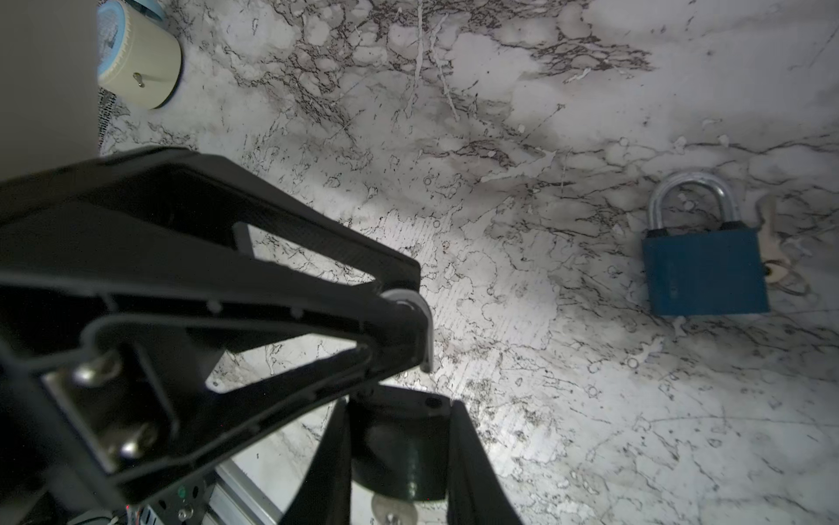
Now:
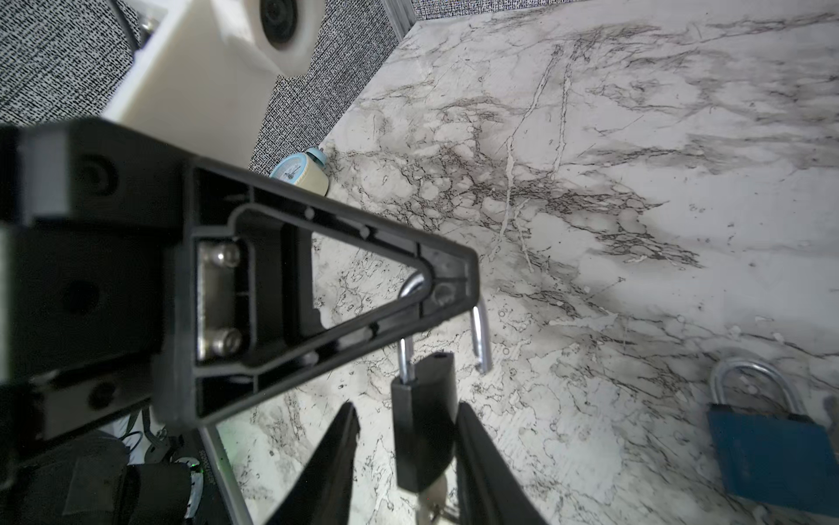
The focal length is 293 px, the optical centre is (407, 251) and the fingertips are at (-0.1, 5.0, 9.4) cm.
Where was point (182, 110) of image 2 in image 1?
out of view
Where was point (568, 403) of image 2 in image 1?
[504, 263]
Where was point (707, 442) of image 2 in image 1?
[639, 270]
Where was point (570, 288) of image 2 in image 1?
[503, 131]
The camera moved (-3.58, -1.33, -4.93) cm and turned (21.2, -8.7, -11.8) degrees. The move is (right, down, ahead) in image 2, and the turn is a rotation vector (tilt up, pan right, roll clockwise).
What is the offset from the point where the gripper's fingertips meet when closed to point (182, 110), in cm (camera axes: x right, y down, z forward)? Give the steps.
Same point in image 1: out of view, so can't triangulate
Depth ≈ 9.1 cm
Right of the camera ≈ -7.0 cm
Down from the camera ≈ -4.1 cm
From the fingertips = (right, down, depth) − fingertips = (-7.0, -4.1, 9.1) − (-0.1, 5.0, 9.4) = (-6.9, -9.1, -0.3) cm
Between the fingers? no
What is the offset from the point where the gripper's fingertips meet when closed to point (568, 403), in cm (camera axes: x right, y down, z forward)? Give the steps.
Same point in image 1: (504, 263)
Lens distortion: small, but non-square pixels can throw off triangulation
Depth ≈ 21.3 cm
Right of the camera ≈ 11.8 cm
Down from the camera ≈ 10.3 cm
From the fingertips = (right, down, depth) − fingertips = (11.8, 10.3, 21.3) − (-0.1, 5.0, 9.4) = (11.9, 5.3, 11.9) cm
Between the fingers? no
